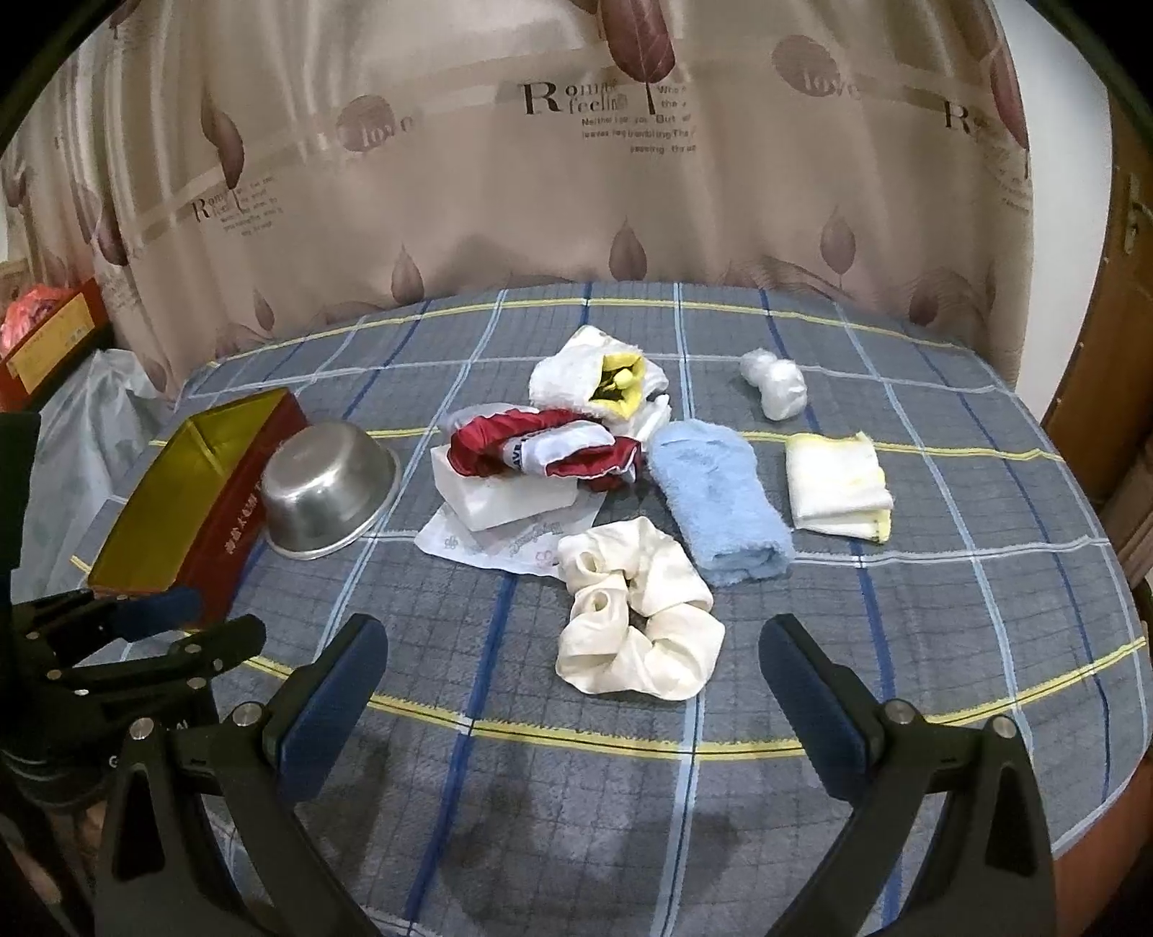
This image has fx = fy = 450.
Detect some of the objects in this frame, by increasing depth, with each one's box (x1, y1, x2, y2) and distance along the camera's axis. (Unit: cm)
- red and gray cloth: [439, 403, 641, 491], 21.6 cm
- white folded cloth: [556, 517, 724, 701], 22.0 cm
- white tissue pack: [431, 445, 578, 532], 23.0 cm
- white folded cloth: [786, 432, 894, 543], 24.2 cm
- blue folded towel: [647, 419, 795, 586], 25.2 cm
- white folded cloth: [529, 325, 668, 421], 26.7 cm
- metal bowl: [261, 422, 401, 559], 27.0 cm
- white tissue pack: [739, 349, 807, 421], 30.2 cm
- white folded cloth: [605, 394, 672, 451], 31.0 cm

